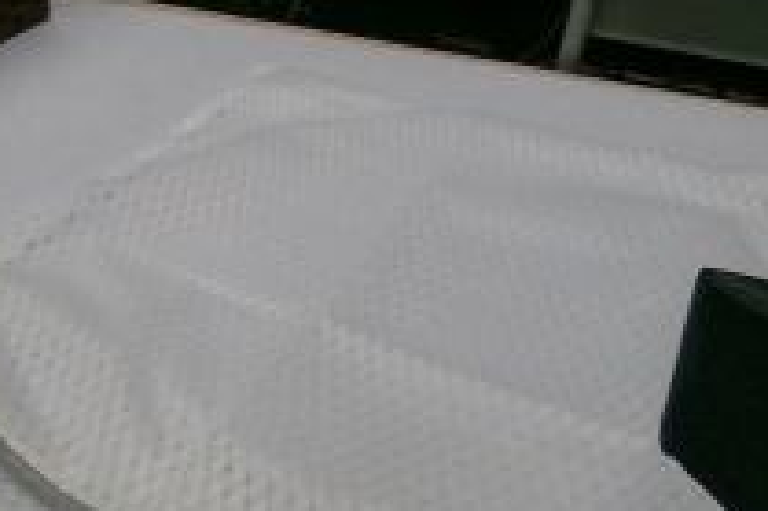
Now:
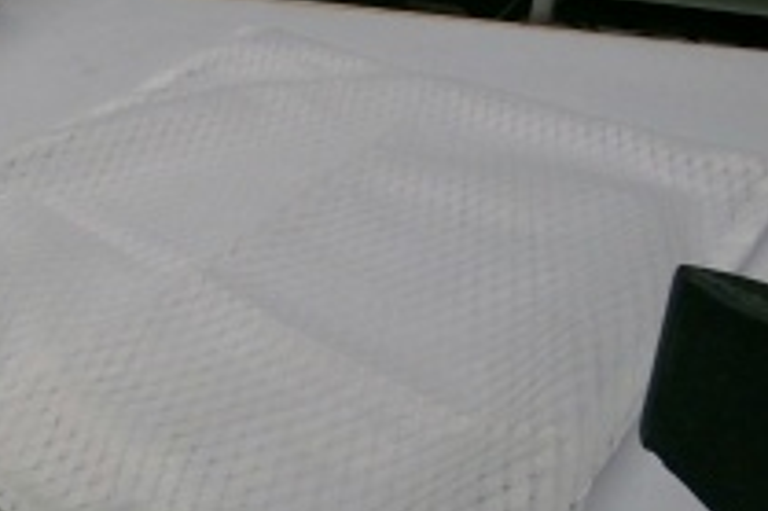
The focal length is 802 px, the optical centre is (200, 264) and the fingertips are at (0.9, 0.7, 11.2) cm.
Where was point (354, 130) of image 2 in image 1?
[407, 168]
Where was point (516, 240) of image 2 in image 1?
[607, 266]
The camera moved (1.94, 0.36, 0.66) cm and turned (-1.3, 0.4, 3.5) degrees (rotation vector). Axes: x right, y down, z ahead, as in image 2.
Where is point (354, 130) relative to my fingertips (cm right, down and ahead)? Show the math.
Match in image 1: (407, 168)
Lens distortion: small
With the camera's turn undone = (407, 168) rotated by (1.3, -0.4, -3.5) degrees = (395, 137)
Parallax in x = 395 - 354 = 41 px
Pixels from centre = 395 - 200 = 195 px
Depth = (focal length * move right - pixels from centre * move ahead) / parallax = (802 * 1.94 - 195 * 0.66) / 41 = (1555.88 - 128.7) / 41 = 1427.18 / 41 = 34.8 cm
Right of the camera = (x - centre x) * depth / focal length = (354 - 200) * 34.8 / 802 = 6.7 cm
Down from the camera = (y - centre y) * depth / focal length = (130 - 264) * 34.8 / 802 = -5.8 cm
Offset = (right, down, depth) - fingertips = (6.7, -5.8, 34.8) - (0.9, 0.7, 11.2) = (5.8, -6.5, 23.6) cm
If I closed now, would that point be between the fingertips? no
